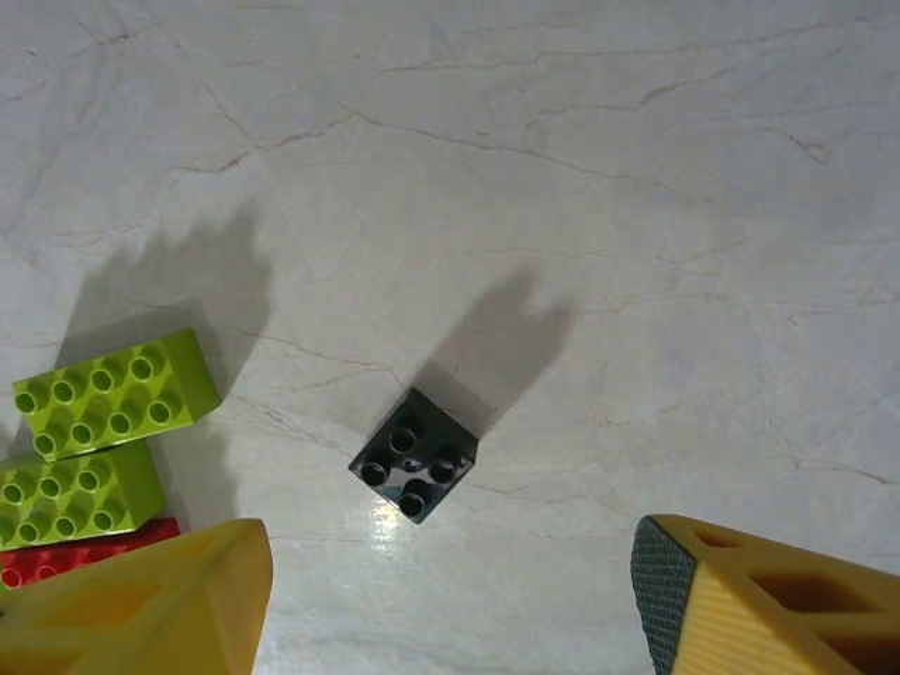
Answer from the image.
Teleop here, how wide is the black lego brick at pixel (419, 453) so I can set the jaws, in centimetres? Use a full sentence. To grasp the black lego brick at pixel (419, 453), the gripper must open about 3.1 centimetres.
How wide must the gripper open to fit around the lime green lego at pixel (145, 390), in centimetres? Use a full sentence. The width of the lime green lego at pixel (145, 390) is 3.0 centimetres.
